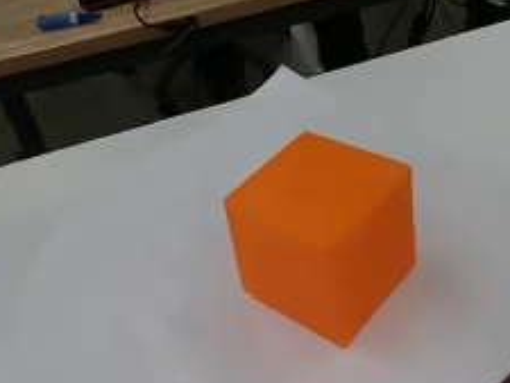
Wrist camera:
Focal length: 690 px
Input: Can you tell how far the cube is from the camera? Round it.
Output: about 23 cm
Input: Depth of the wooden desk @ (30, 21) from the viewer? Round it.
Output: about 122 cm
Input: How wide is the cube where the fingers would close on it? Round it.
Output: about 7 cm
Input: Distance of the paper @ (69, 293) relative to the wooden desk? Round it.
Output: about 100 cm
Input: Tell me the distance from the camera to the paper. Round it.
Output: about 30 cm
